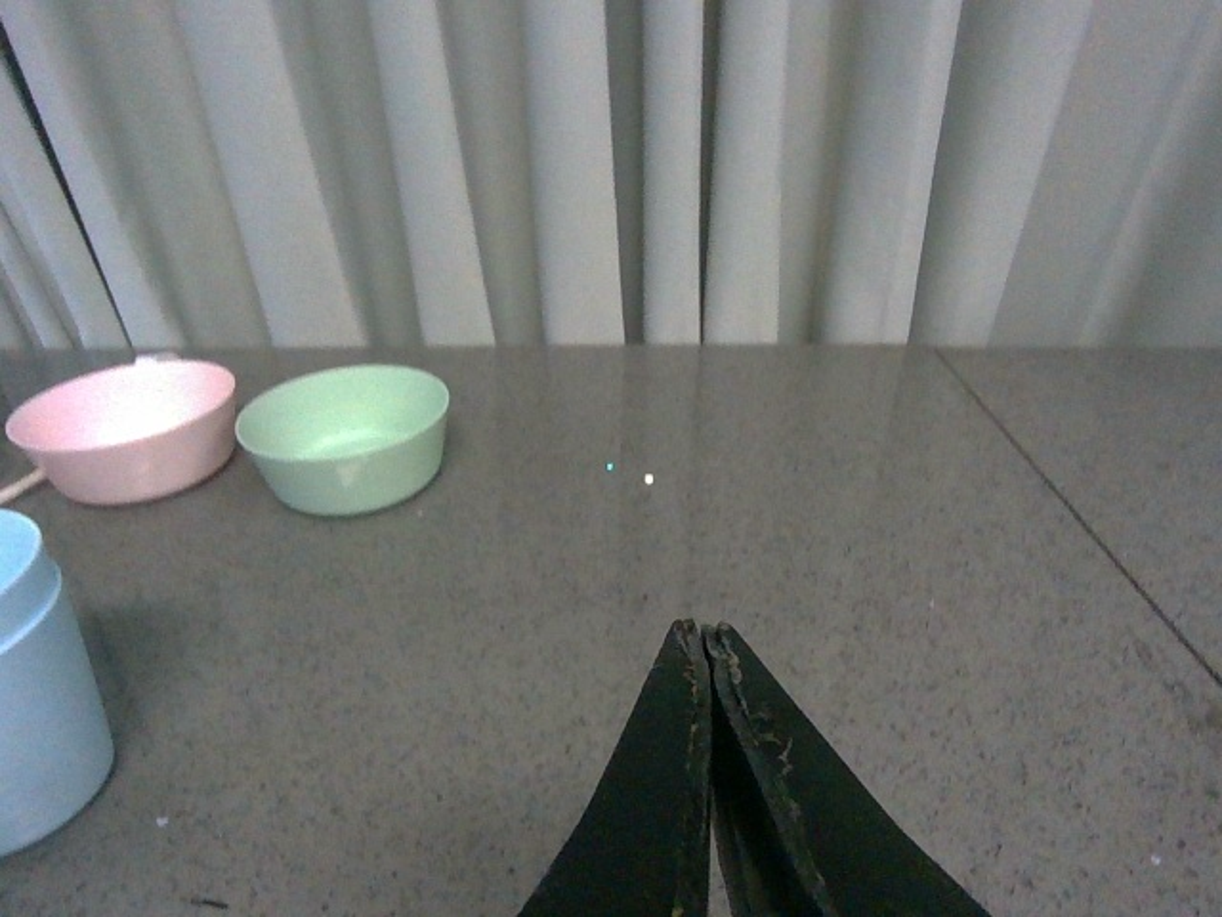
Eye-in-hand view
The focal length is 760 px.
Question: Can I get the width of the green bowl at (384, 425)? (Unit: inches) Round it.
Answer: About 4 inches across.

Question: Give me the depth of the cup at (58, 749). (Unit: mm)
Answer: 251 millimeters from the camera.

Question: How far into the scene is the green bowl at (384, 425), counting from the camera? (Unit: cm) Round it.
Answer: I'd say 50 centimeters.

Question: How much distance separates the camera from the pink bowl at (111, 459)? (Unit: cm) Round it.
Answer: Its depth is about 41 centimeters.

